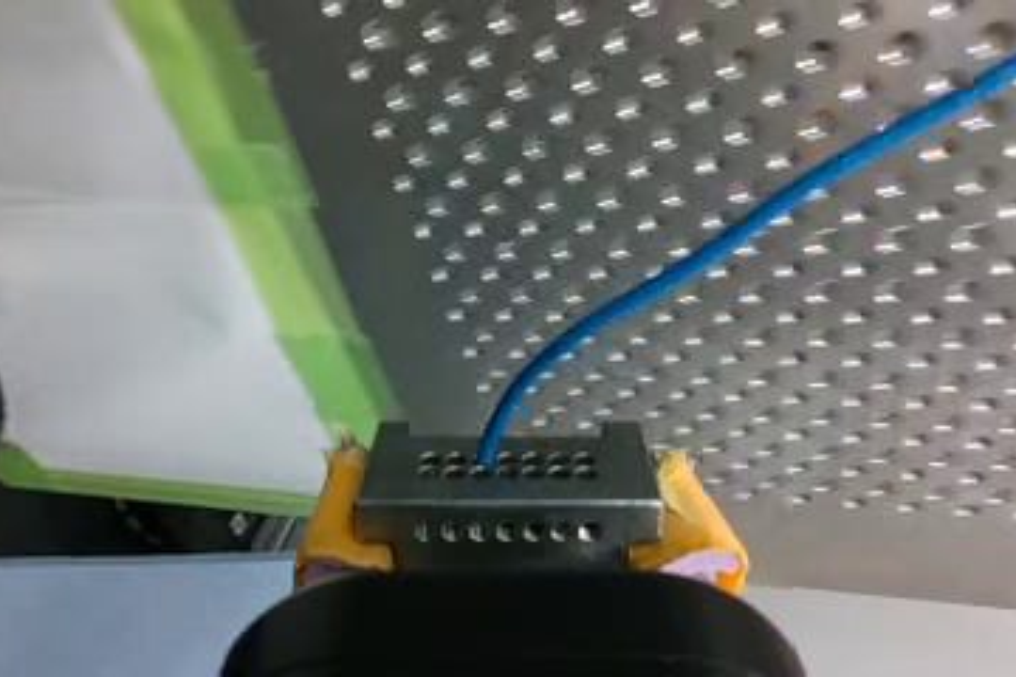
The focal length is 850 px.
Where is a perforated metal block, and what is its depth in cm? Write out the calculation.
Pixel: (506, 495)
Endpoints: (359, 495), (658, 495)
Apparent span = 658 − 359 = 299 px
Physical span ≈ 4.1 cm
Depth = focal length × physical span / apparent span = 850 × 4.1 / 299 = 11.7 cm
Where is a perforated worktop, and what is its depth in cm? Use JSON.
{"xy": [879, 424], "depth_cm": 30.9}
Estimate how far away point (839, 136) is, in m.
0.235
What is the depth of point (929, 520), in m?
0.338
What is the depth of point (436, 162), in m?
0.279
